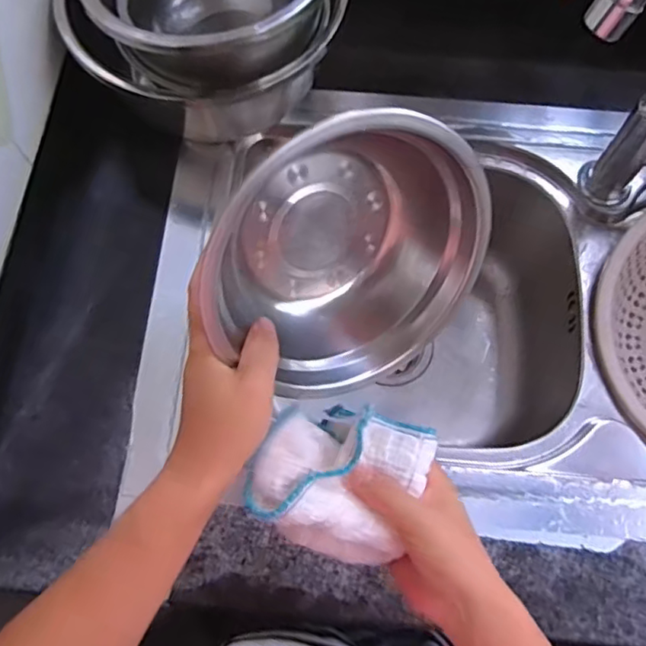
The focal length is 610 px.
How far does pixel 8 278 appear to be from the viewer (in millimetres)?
538

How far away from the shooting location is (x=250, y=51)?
0.551m

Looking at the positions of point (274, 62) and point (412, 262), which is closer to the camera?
point (412, 262)

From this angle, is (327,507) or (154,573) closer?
(154,573)

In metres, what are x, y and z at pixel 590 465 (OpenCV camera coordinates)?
(0.241, 0.128, 0.551)

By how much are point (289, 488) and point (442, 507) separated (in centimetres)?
10.1

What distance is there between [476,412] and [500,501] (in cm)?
23.9

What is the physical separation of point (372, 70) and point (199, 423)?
53.5 cm

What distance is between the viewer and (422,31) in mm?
704

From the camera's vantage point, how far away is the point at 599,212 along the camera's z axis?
655 millimetres

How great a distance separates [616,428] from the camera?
0.569 metres

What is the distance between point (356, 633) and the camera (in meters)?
0.629

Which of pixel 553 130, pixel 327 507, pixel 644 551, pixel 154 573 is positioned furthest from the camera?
pixel 553 130

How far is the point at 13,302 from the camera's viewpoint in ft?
1.792

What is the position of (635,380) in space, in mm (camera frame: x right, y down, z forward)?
(341, 63, 667)

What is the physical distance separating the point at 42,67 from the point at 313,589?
53.9 centimetres

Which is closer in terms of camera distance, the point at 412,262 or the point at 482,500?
the point at 412,262

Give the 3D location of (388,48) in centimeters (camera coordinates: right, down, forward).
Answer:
(7.7, -32.2, 71.6)

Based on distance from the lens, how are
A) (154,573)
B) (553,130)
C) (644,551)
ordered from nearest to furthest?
(154,573) → (644,551) → (553,130)

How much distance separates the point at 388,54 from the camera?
72.0 cm

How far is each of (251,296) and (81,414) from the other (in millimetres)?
250

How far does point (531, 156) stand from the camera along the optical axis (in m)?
0.671

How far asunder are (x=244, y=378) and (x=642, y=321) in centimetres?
51.5
